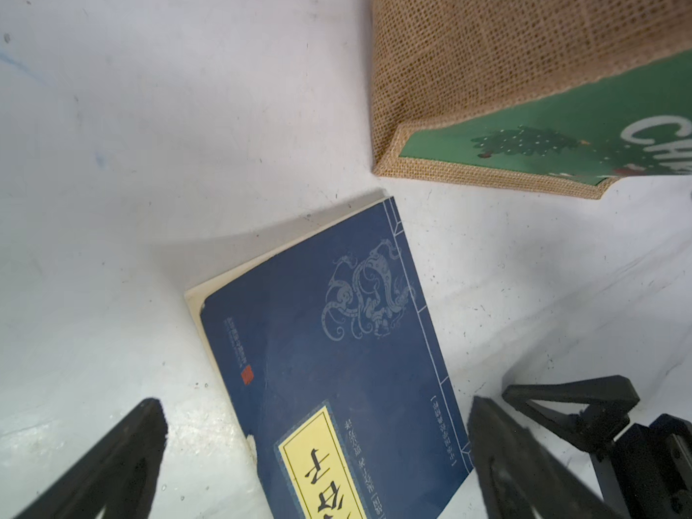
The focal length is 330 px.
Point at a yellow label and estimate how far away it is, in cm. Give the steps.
Position in the image: (311, 452)
Edge pixels: (292, 482), (345, 462)
Apparent size = √((345 - 292)² + (482 - 462)²) = 57 px
Real size ≈ 3.0 cm
Depth = focal length × real size / apparent size = 330 × 3.0 / 57 = 17.4 cm
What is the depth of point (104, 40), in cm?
14.3
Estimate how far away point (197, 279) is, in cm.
15.8
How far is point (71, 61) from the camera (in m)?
0.137
